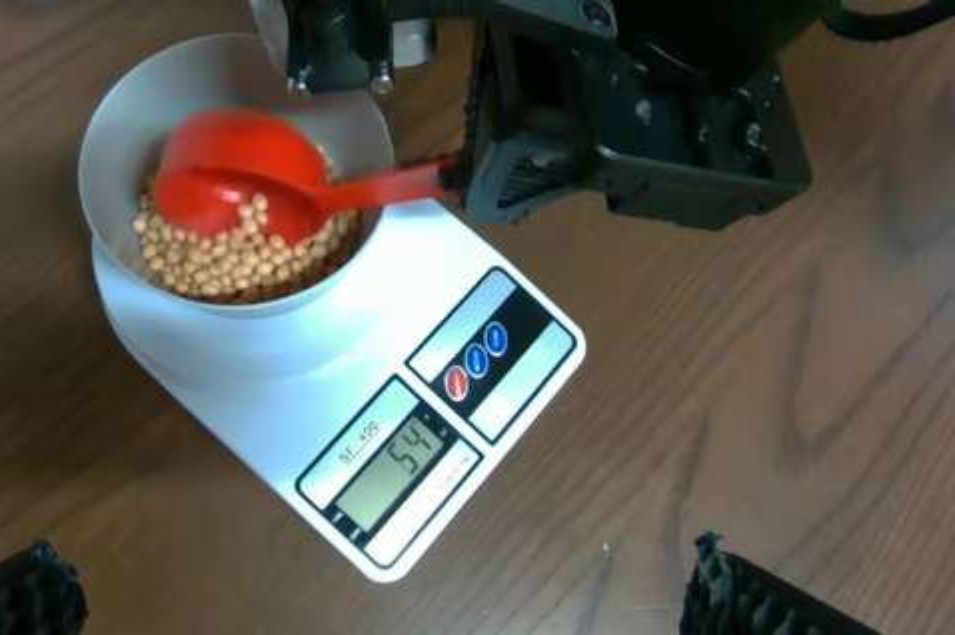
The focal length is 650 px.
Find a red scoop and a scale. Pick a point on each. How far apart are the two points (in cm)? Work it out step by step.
Red scoop: pixel (236, 170), depth ~ 23.5 cm
Scale: pixel (338, 370), depth ~ 29.1 cm
Difference in the image plane ~ 8.1 cm
Depth difference = 29.1 - 23.5 = 5.6 cm
Total distance = sqrt(difference in the image plane**2 + depth difference**2) = sqrt(8.1**2 + 5.6**2) = 9.8 cm
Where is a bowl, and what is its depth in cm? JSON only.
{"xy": [110, 148], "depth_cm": 25.8}
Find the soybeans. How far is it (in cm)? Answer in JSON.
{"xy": [230, 254], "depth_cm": 27.1}
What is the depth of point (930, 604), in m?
0.30
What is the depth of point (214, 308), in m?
0.24
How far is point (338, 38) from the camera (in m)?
0.15
